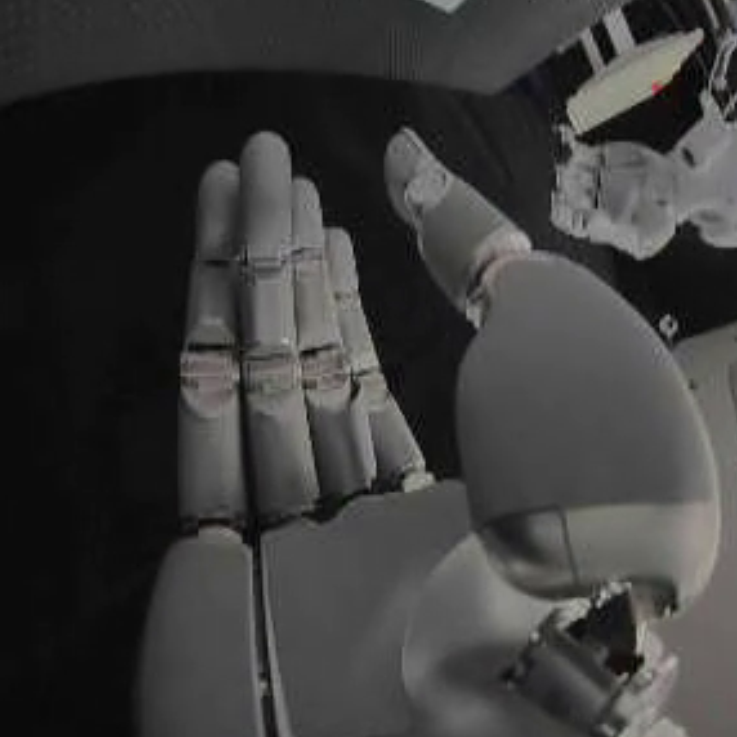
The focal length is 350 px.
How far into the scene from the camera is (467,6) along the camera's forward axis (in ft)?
1.070

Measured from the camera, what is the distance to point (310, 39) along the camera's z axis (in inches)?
11.64

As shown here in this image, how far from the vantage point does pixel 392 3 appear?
285 millimetres

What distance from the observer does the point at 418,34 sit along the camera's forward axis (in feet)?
1.180

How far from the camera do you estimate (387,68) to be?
1.359 feet

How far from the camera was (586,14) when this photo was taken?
1.323ft

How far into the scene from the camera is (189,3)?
18.8 cm

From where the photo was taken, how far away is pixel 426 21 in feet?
1.100
